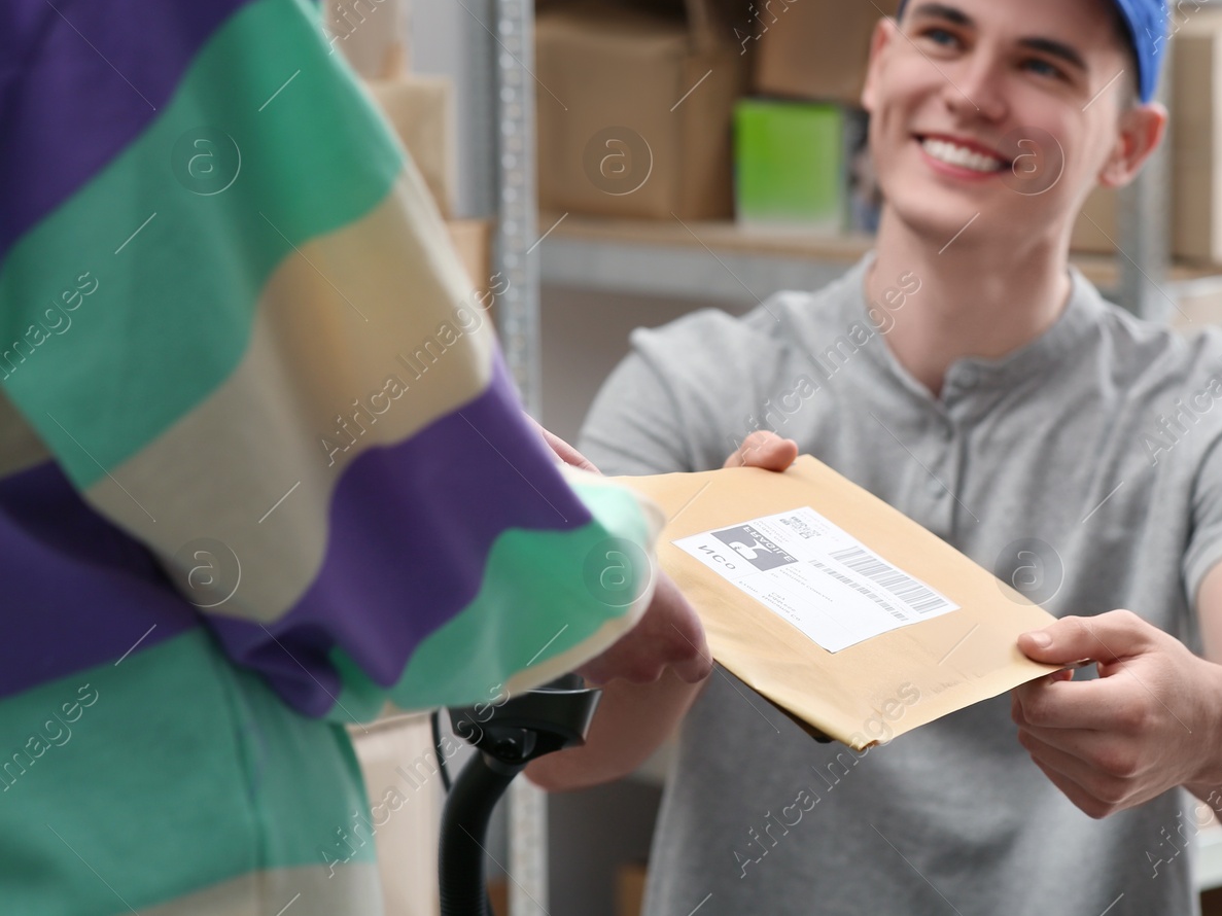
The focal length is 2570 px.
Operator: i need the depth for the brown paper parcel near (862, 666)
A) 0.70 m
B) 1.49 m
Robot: B
